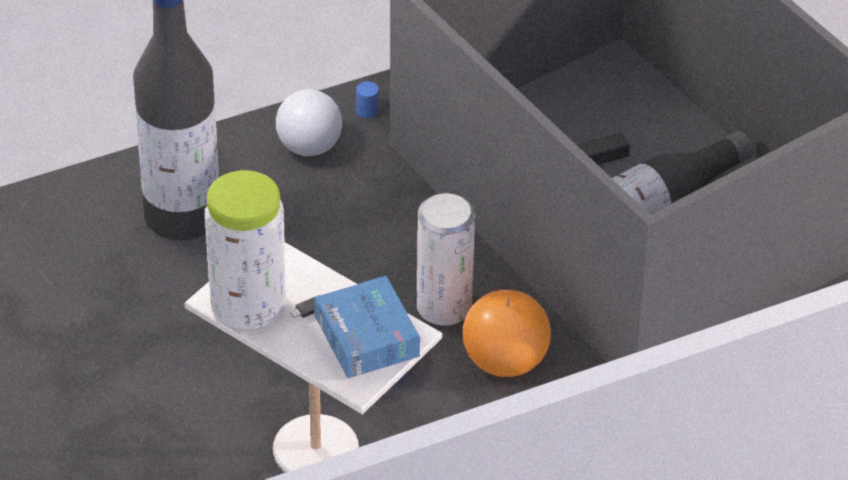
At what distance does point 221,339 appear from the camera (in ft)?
9.461

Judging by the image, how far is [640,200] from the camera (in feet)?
9.648

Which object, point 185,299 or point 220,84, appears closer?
point 185,299

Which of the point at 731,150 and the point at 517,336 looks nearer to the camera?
the point at 517,336

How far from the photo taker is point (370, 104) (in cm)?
308.4

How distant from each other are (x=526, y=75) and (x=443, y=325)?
0.351m

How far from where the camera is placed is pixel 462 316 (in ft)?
9.492

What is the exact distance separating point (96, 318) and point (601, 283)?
0.488m

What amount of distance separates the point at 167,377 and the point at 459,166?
358mm

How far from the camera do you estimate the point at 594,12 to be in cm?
312.6

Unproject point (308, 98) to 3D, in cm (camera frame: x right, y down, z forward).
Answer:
(-11.5, -14.1, 302.0)

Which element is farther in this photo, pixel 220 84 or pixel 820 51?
pixel 220 84

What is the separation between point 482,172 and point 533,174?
99 mm

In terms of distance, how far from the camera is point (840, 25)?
4.526 m

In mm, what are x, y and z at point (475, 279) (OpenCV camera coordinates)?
(50, 38, 2942)

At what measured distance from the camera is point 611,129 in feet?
10.123

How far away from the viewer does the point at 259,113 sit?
3.101 m

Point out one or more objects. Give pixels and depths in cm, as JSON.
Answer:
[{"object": "ball", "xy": [308, 122], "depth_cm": 301.0}, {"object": "block", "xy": [606, 148], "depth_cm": 304.0}]
